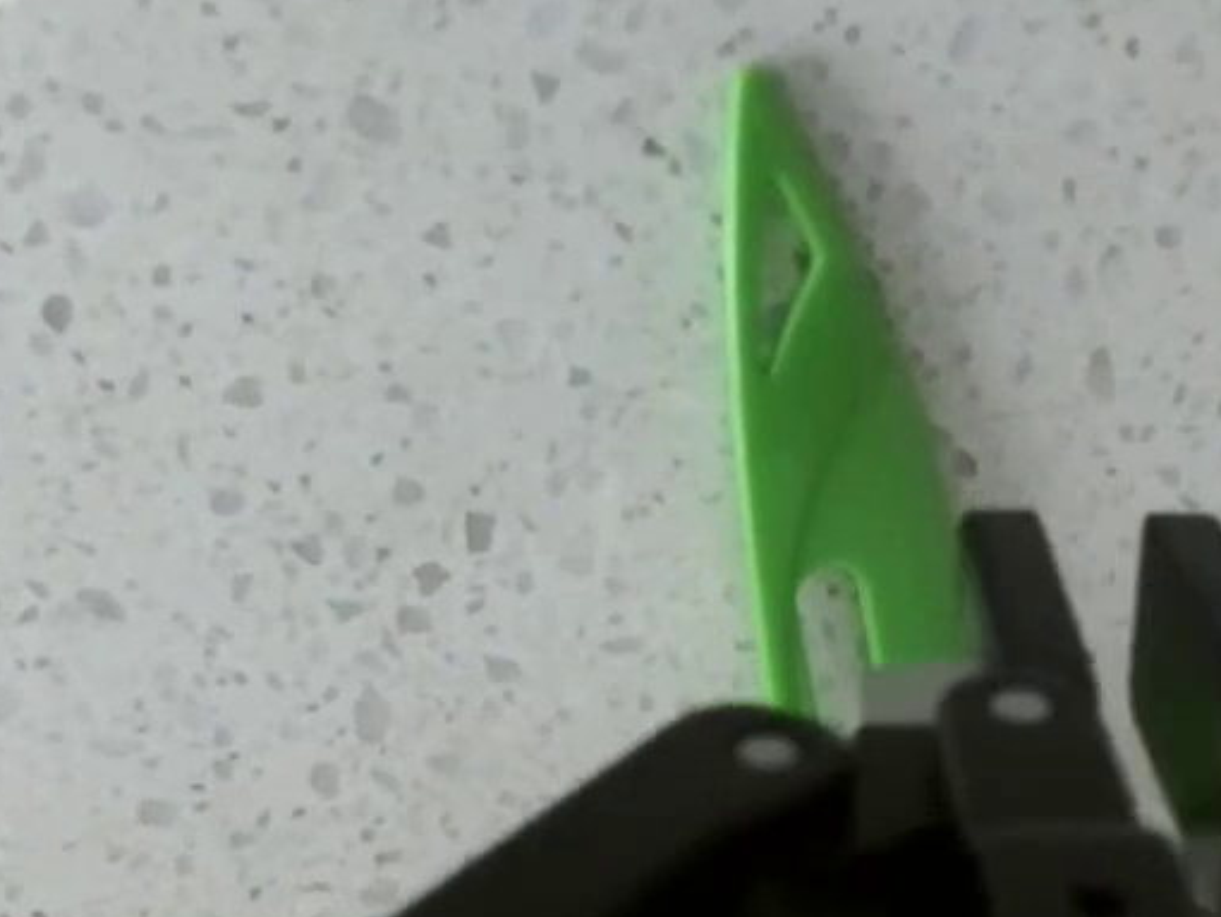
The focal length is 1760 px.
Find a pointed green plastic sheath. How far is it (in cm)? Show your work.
Pixel: (831, 432)
Edge pixels: (734, 398), (909, 374)
Size in pixels = sqrt((909 - 734)^2 + (398 - 374)^2) = 177 px
Actual size: about 2.1 cm
Depth = focal length * actual size / size in pixels = 1760 * 2.1 / 177 = 20.9 cm
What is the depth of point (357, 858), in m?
0.222
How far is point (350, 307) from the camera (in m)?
0.198
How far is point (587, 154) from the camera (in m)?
0.195
